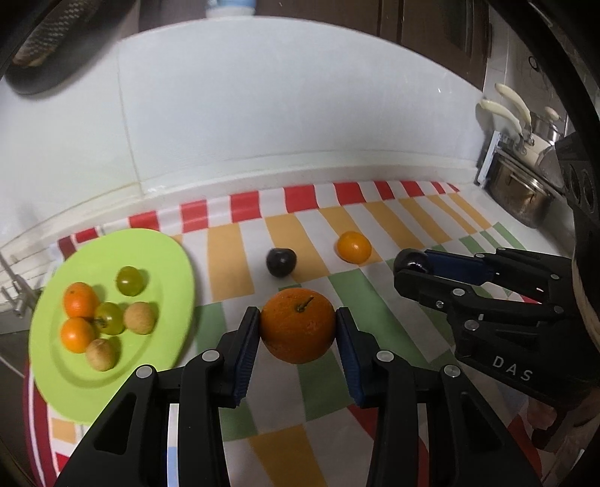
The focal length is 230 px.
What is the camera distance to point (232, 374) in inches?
2.69

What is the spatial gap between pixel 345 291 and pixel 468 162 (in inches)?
20.15

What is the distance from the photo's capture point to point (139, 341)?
0.475 feet

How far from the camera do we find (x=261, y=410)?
0.126 metres

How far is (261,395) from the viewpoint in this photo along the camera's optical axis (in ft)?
0.439

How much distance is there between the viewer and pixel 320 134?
27.8cm

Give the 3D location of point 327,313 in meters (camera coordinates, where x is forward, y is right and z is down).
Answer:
(0.106, 0.014, 0.028)

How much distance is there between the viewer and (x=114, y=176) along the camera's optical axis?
0.205m

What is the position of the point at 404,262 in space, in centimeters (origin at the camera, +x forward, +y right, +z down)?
(14.4, 7.3, 0.5)

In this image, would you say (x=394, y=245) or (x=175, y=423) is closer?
(x=175, y=423)

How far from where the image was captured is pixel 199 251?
9.04 inches

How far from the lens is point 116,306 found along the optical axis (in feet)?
0.478

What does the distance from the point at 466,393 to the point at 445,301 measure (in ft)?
0.213

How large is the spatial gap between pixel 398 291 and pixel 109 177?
0.328 metres

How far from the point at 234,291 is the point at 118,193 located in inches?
8.02

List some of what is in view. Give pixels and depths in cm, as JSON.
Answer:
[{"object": "small orange", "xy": [353, 247], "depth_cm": 21.6}, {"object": "green plate", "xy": [165, 255], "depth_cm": 20.1}, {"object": "white tiled wall", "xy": [300, 112], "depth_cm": 24.8}]

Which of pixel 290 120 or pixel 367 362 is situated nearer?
pixel 367 362

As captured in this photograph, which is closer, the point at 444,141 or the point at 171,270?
the point at 171,270
